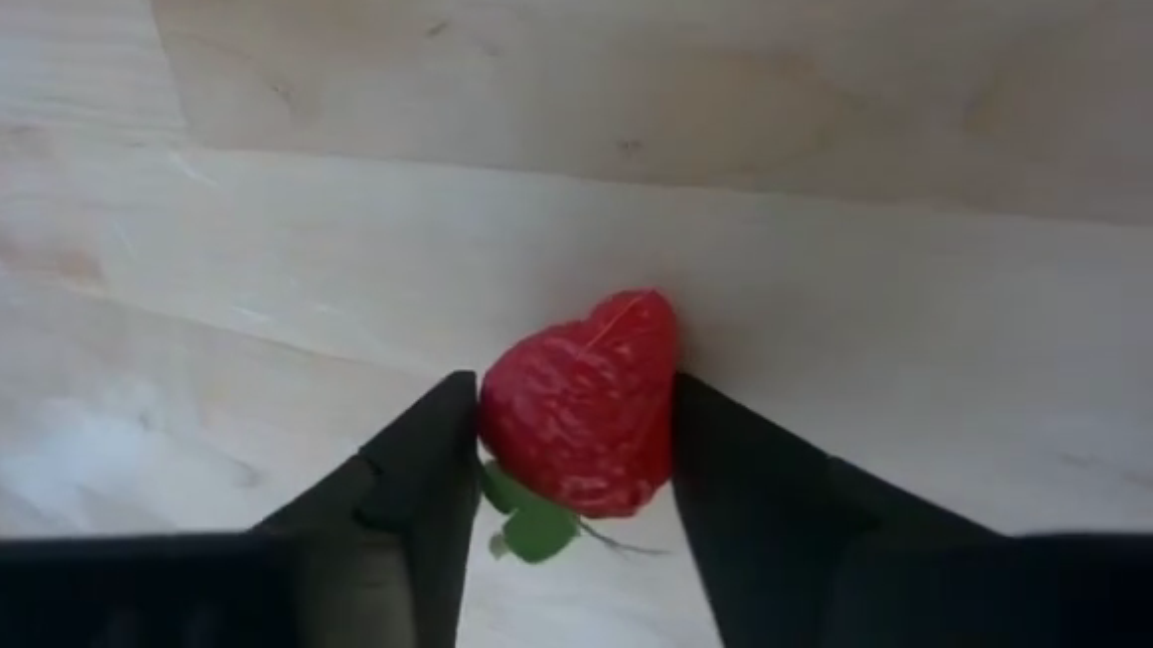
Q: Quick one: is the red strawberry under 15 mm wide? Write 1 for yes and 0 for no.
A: 0
